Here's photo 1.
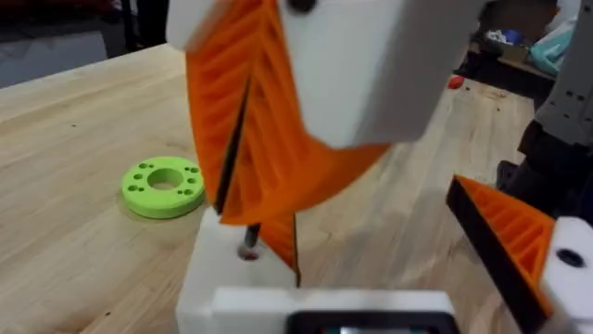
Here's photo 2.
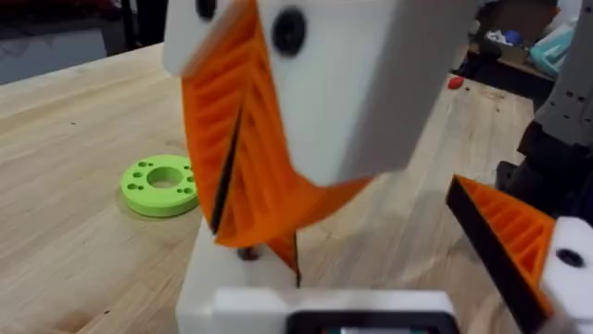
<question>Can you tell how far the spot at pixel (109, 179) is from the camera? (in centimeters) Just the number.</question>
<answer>38.7</answer>
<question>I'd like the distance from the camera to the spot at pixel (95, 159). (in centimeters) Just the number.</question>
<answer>41.0</answer>
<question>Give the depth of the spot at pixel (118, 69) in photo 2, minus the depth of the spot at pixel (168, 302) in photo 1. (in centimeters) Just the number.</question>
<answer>31.3</answer>
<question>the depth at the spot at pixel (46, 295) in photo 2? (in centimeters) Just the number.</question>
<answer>27.4</answer>
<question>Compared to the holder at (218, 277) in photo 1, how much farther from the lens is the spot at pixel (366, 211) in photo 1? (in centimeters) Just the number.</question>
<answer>31.4</answer>
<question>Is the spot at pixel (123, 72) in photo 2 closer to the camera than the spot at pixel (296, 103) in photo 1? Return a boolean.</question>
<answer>False</answer>
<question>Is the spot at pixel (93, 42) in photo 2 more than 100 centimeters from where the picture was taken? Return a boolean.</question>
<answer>True</answer>
